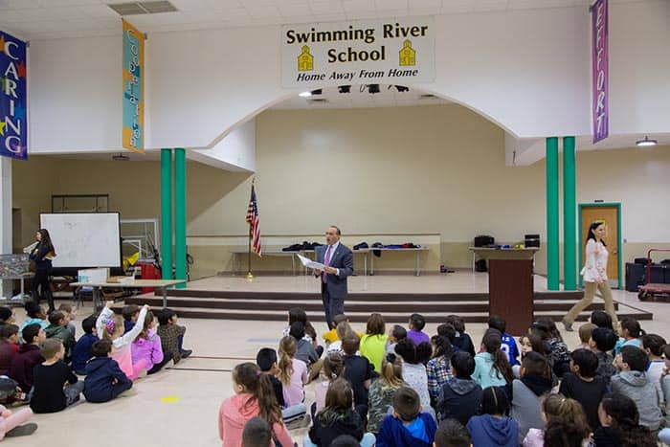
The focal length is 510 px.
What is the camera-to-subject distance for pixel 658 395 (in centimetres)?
326

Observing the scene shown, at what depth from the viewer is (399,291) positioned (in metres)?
9.58

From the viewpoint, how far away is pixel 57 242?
10.6 m

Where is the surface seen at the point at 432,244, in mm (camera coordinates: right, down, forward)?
(2539, 550, 13391)

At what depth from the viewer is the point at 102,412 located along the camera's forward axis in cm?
442

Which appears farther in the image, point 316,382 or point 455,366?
point 316,382

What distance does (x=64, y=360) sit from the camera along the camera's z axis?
5.35 metres

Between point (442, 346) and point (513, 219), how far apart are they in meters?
10.7

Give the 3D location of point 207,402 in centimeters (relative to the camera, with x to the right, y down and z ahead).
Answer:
(-116, 163, 466)

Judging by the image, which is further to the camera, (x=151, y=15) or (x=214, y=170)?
(x=214, y=170)

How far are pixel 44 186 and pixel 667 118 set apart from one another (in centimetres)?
1463

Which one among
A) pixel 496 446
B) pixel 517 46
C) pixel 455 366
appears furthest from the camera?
pixel 517 46

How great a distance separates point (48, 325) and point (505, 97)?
8017mm

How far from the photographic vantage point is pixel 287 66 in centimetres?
982

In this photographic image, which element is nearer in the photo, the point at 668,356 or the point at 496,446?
the point at 496,446

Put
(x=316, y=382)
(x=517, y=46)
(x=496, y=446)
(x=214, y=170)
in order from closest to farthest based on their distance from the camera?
(x=496, y=446), (x=316, y=382), (x=517, y=46), (x=214, y=170)

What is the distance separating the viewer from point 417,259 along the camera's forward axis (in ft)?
42.2

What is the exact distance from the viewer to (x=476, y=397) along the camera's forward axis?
3113mm

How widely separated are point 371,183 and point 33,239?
30.0 ft

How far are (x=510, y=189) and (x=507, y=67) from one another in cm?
512

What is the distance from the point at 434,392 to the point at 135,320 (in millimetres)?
3408

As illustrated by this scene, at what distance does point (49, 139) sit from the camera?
10484mm

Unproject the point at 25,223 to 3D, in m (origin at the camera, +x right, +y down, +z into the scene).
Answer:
(-7.95, 0.00, 13.15)
